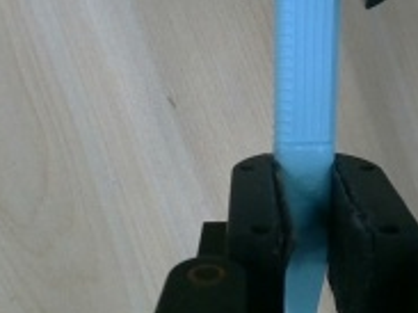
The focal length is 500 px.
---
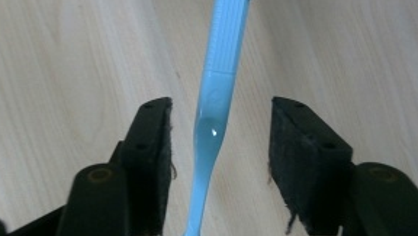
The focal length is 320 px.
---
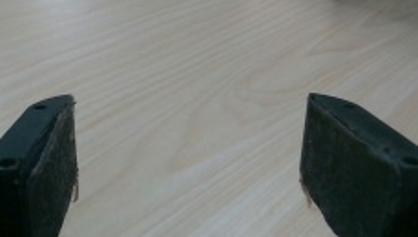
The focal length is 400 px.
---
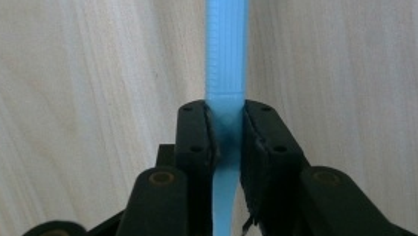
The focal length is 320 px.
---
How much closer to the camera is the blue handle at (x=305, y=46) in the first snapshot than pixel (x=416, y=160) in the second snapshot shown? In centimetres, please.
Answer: 10.0 centimeters
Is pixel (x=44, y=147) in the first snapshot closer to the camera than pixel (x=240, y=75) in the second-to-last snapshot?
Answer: yes
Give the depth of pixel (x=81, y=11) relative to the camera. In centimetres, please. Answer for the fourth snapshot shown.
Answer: 14.3 centimeters
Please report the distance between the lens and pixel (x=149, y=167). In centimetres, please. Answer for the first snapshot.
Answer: 18.9 centimeters
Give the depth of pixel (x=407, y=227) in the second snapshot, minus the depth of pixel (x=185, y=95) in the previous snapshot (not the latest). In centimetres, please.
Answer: -18.8 centimeters
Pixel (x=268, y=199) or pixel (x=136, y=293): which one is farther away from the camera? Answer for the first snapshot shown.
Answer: pixel (x=136, y=293)
